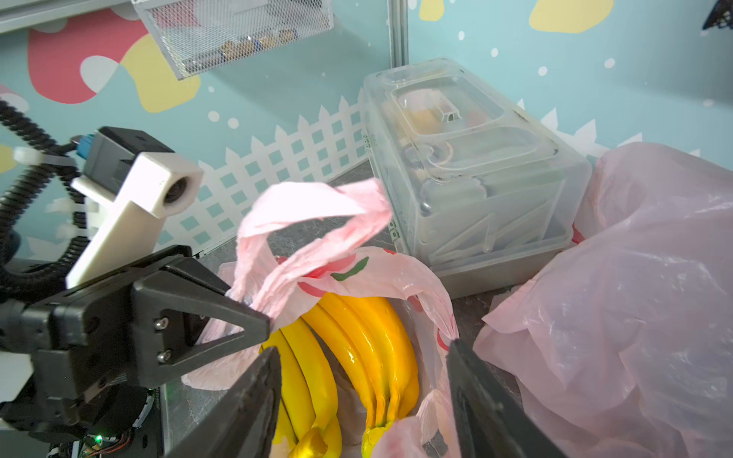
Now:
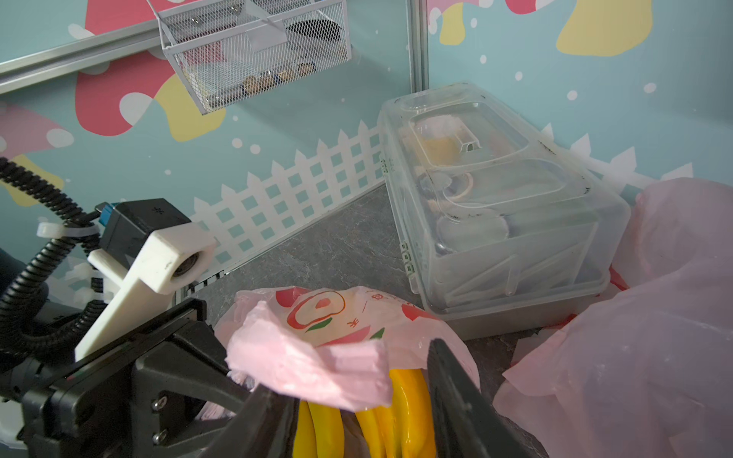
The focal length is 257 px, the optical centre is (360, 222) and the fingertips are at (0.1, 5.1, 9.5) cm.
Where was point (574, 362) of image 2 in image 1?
[543, 299]
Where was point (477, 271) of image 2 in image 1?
[459, 231]
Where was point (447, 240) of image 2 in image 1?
[432, 201]
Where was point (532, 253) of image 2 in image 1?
[507, 212]
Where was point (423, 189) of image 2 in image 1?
[409, 157]
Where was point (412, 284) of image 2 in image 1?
[397, 249]
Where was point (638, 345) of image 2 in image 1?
[597, 279]
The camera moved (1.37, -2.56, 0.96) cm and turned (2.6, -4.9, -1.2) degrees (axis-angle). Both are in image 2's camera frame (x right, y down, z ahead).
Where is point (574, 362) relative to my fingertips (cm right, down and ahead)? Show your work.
In image 1: (543, 299)
Lens distortion: small, but non-square pixels can throw off triangulation
Depth ≈ 20.8 cm
Right of the camera ≈ 17.4 cm
Down from the camera ≈ 10.6 cm
Offset = (right, down, depth) - fingertips = (17.4, 10.6, 20.8) - (0.1, 5.1, 9.5) = (17.3, 5.5, 11.3) cm
Would the fingertips close on that exact spot? no
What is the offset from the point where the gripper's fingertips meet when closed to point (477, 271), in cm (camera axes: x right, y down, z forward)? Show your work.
In image 1: (459, 231)
Lens distortion: small, but non-square pixels can throw off triangulation
Depth ≈ 28.5 cm
Right of the camera ≈ 13.0 cm
Down from the camera ≈ 5.1 cm
Offset = (right, down, depth) - fingertips = (13.0, 5.1, 28.5) - (0.1, 5.1, 9.5) = (12.9, 0.0, 19.0) cm
Would the fingertips close on that exact spot? no
